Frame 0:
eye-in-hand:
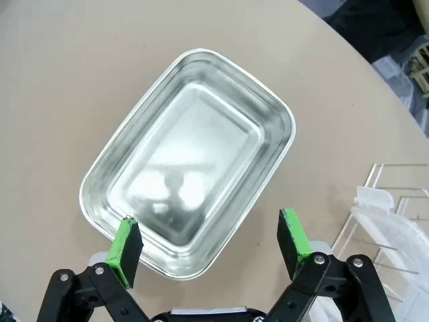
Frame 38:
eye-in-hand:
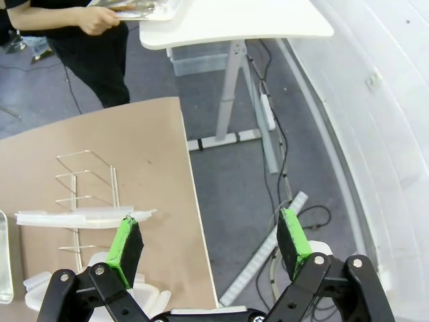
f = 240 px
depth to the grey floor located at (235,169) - 153.9cm
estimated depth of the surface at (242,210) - 143.2cm
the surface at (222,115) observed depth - 130.3cm
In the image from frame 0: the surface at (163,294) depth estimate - 23.5cm
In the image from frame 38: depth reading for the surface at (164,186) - 44.1cm
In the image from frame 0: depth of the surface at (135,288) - 23.2cm
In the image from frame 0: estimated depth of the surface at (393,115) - 32.0cm
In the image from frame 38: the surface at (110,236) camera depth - 39.7cm
